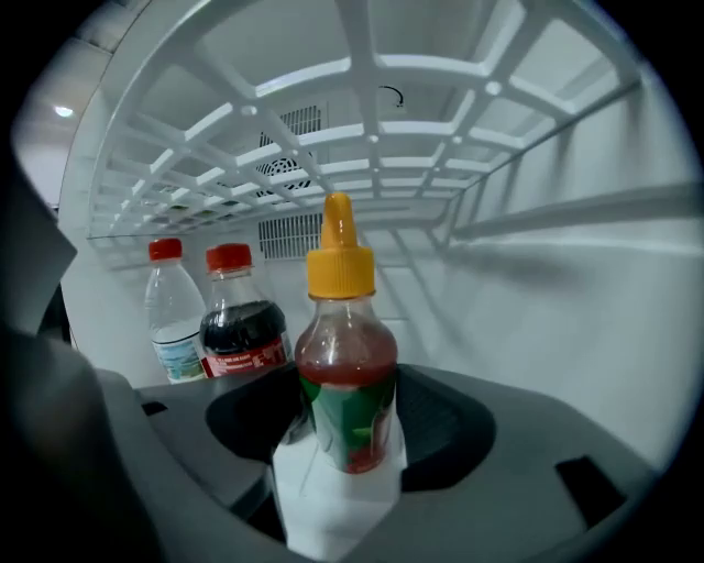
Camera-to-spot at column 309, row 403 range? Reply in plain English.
The camera is 7.7 centimetres from the spot at column 309, row 403.
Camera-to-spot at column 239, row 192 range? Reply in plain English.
The camera is 10.5 centimetres from the spot at column 239, row 192.
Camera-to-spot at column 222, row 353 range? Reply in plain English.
The camera is 8.3 centimetres from the spot at column 222, row 353.
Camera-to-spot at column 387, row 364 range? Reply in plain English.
The camera is 7.2 centimetres from the spot at column 387, row 364.
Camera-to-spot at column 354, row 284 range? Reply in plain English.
The camera is 7.3 centimetres from the spot at column 354, row 284.
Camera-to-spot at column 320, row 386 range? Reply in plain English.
The camera is 6.9 centimetres from the spot at column 320, row 386.
